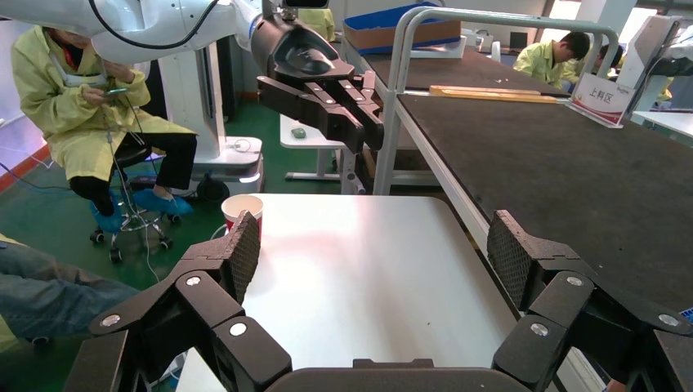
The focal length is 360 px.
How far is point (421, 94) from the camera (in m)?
1.135
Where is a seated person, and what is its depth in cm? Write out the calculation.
Location: (91, 107)
Edges: (52, 157), (145, 77)
Size in the image = sqrt((145 - 52)**2 + (157 - 77)**2) = 123 px
Real size ~ 53.4 cm
Depth = focal length * real size / size in the image = 360 * 53.4 / 123 = 156.3 cm
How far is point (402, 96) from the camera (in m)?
1.094
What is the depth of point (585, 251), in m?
0.494
